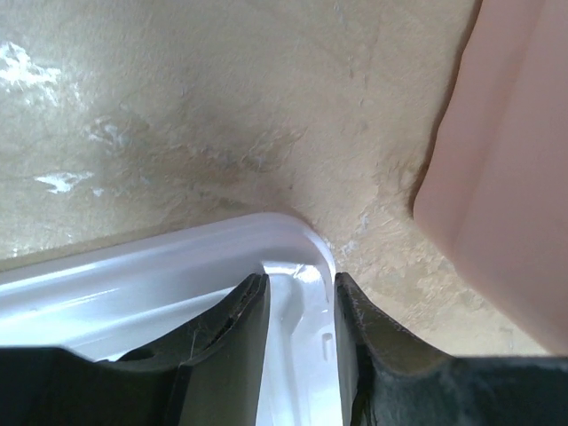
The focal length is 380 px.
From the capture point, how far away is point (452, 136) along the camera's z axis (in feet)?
0.527

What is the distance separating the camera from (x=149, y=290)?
0.148m

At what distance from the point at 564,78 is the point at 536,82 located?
0.011m

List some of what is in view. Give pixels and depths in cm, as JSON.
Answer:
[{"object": "pale grey lid", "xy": [115, 284], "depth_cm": 14.4}]

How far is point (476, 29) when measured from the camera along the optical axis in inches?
6.13

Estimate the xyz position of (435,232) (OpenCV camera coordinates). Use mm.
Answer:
(68, 9, 166)

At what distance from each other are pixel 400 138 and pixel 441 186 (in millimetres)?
28

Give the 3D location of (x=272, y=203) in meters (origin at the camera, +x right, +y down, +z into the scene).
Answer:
(-0.005, -0.004, 0.158)

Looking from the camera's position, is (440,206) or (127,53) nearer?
(127,53)

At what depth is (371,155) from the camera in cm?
16.4

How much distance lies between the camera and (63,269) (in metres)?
0.139

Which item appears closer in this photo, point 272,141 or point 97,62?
point 97,62

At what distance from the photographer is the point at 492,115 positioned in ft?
0.470

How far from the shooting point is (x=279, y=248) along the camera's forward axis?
0.528 feet

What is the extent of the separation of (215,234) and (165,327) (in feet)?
0.140

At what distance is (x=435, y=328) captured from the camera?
0.226m

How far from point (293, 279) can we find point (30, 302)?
95 mm

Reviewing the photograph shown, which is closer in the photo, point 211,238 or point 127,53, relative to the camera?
point 127,53
